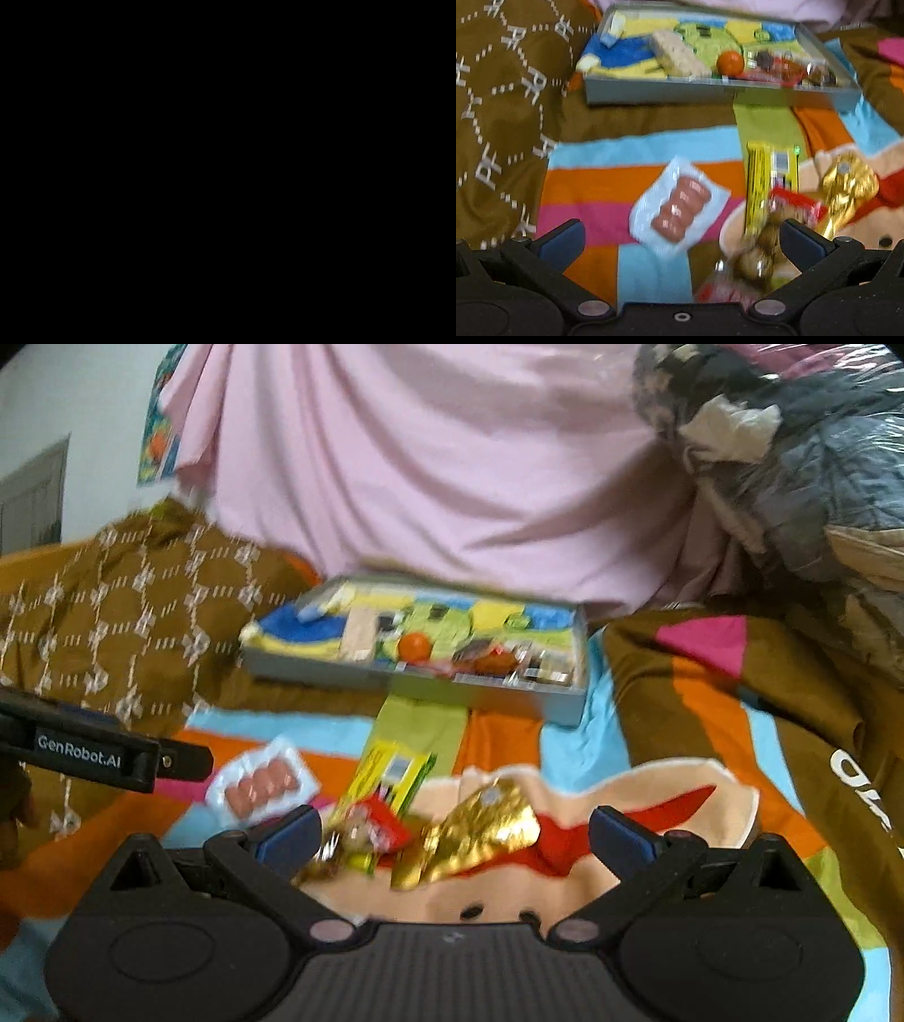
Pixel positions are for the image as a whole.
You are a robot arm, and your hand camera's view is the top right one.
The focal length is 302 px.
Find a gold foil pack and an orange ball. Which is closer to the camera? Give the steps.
Gold foil pack: pixel (846, 190), depth ≈ 28.2 cm
Orange ball: pixel (730, 61), depth ≈ 36.5 cm
Comparison: 28.2 < 36.5
Closer: gold foil pack
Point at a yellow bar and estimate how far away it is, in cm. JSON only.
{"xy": [770, 178], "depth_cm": 29.1}
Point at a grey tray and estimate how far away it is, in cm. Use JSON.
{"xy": [663, 93], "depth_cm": 33.0}
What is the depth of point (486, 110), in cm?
23.8
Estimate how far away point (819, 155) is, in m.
0.315
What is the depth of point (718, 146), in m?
0.314
